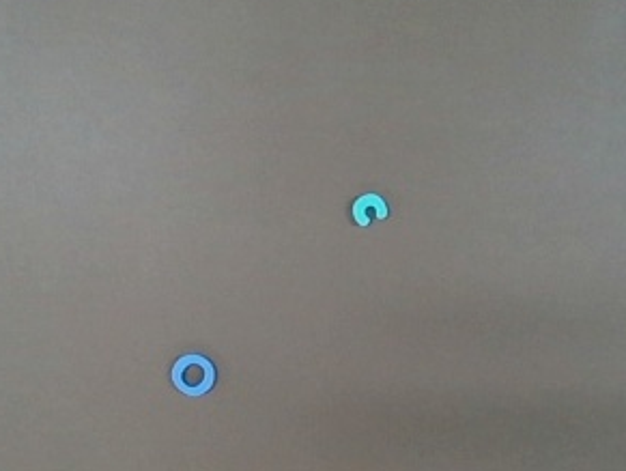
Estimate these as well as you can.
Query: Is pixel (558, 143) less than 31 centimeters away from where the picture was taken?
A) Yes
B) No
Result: B)
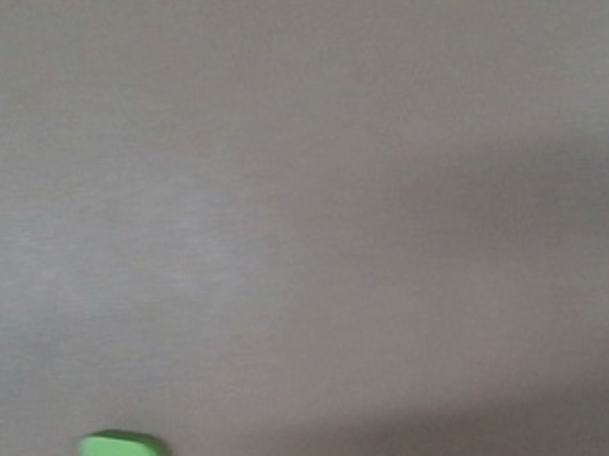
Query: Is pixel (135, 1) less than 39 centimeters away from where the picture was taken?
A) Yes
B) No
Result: A)
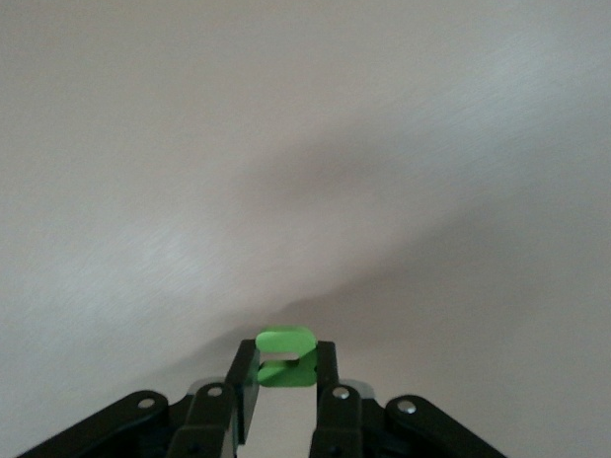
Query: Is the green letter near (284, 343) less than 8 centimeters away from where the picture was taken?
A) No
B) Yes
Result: A)
